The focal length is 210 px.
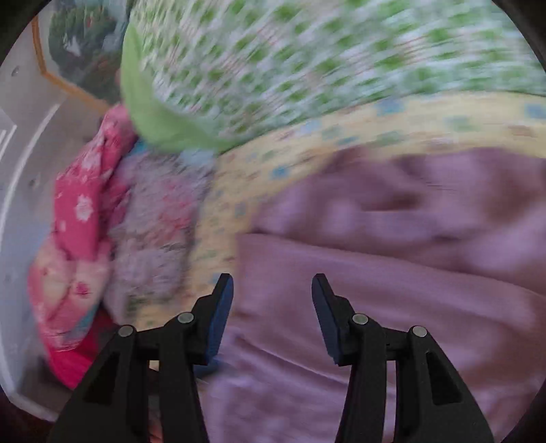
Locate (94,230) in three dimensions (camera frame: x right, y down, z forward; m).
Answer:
(-0.473, 0.016, 0.417)

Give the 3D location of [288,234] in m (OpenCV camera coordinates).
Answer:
(0.023, 0.012, 0.259)

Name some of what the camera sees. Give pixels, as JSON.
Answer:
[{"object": "sweater", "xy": [375, 290]}]

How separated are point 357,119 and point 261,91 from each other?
0.160 metres

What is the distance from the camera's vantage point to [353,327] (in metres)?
0.069

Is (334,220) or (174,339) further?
(334,220)

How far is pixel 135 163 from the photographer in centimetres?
52.7

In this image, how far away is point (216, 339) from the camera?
7.5cm

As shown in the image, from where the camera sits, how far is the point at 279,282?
0.237m

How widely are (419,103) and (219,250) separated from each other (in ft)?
1.413

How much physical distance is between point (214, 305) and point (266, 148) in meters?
0.344

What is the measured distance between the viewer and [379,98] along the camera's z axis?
0.219 meters

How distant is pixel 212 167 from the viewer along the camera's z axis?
54.2 centimetres

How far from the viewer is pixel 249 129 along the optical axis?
40.0 centimetres

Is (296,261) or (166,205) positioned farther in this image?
(166,205)

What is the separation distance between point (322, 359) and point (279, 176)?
27.0 cm

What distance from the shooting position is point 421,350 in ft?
0.167

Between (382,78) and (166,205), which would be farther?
(166,205)
